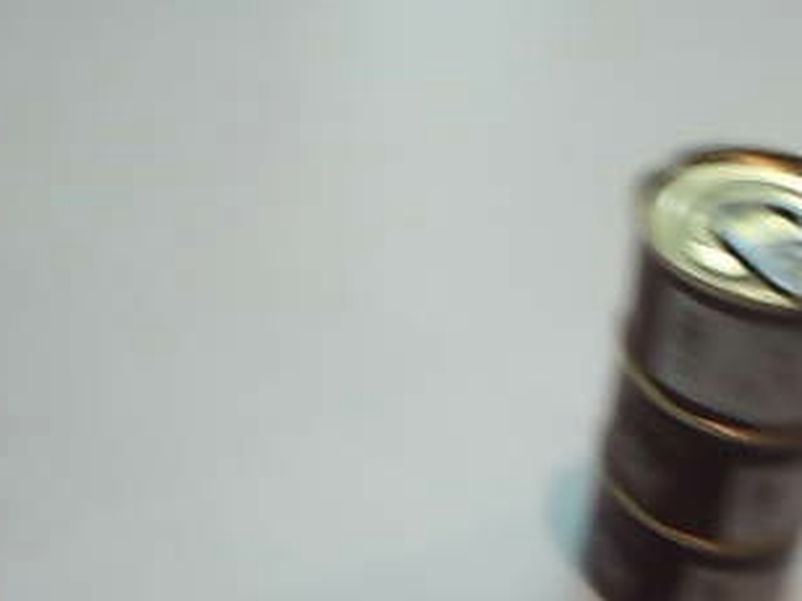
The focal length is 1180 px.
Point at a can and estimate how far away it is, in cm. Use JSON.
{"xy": [771, 254], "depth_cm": 23.9}
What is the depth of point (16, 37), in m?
0.512
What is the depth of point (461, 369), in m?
0.361
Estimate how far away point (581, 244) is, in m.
0.421
